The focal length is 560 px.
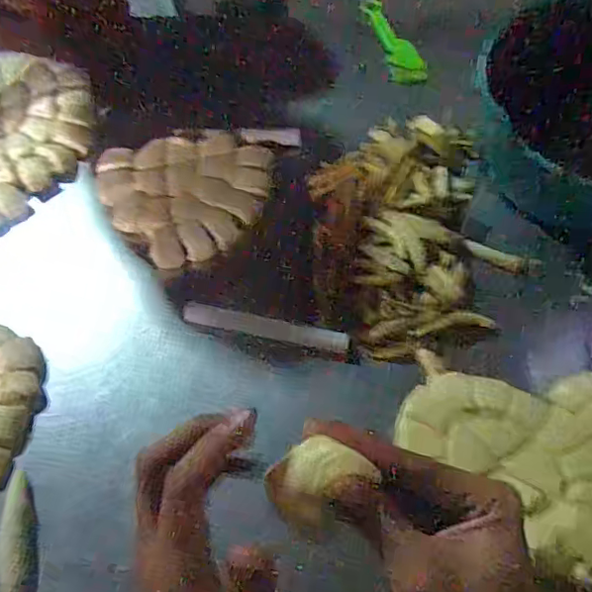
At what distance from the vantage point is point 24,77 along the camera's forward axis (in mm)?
826

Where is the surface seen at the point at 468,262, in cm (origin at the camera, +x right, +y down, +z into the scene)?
(20.0, -3.8, 66.4)

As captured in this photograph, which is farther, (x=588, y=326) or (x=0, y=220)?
(x=0, y=220)

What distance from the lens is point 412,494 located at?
260mm

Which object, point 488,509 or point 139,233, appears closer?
point 488,509

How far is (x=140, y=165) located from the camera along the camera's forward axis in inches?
28.05

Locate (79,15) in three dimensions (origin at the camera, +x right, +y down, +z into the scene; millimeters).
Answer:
(-320, -412, 831)

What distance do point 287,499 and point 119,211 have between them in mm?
543

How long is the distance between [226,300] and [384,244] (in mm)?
196

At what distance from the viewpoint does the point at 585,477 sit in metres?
0.533

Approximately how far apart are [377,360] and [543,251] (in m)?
0.250

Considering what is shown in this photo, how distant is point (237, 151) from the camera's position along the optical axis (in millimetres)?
741

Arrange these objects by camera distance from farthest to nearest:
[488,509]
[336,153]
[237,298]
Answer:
1. [336,153]
2. [237,298]
3. [488,509]

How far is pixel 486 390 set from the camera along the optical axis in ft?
1.912

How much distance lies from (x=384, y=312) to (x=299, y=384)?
0.125 meters

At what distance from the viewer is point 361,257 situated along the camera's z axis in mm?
661

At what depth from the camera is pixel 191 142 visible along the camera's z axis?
74.0cm

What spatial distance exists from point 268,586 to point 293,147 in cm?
59.5

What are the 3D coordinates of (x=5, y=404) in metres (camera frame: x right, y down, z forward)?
(-0.313, 0.117, 0.581)

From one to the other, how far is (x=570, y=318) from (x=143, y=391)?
48.3cm

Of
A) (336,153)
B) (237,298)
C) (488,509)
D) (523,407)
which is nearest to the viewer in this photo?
(488,509)

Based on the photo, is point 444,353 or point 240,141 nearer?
point 444,353

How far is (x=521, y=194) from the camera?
71.5 centimetres
